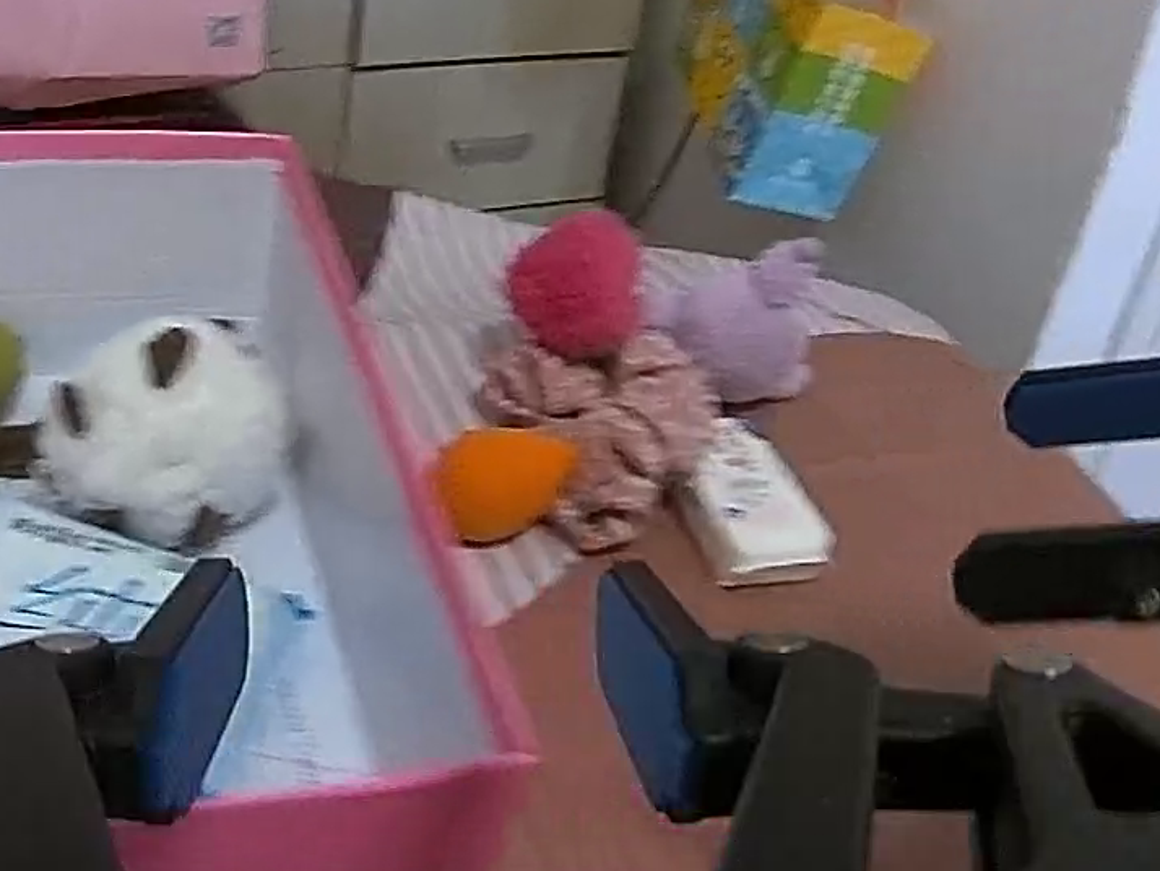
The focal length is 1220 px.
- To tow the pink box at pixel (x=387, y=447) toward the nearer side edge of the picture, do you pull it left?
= yes
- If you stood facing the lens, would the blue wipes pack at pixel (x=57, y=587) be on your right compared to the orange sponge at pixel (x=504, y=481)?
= yes
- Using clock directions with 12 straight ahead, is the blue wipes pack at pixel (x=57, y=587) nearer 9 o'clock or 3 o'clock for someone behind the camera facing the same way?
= 9 o'clock
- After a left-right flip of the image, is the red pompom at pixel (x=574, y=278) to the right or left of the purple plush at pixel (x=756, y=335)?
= right
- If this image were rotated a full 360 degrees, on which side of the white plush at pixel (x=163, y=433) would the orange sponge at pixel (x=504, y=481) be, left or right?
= right
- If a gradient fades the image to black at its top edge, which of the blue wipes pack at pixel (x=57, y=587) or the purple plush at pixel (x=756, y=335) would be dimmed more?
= the purple plush
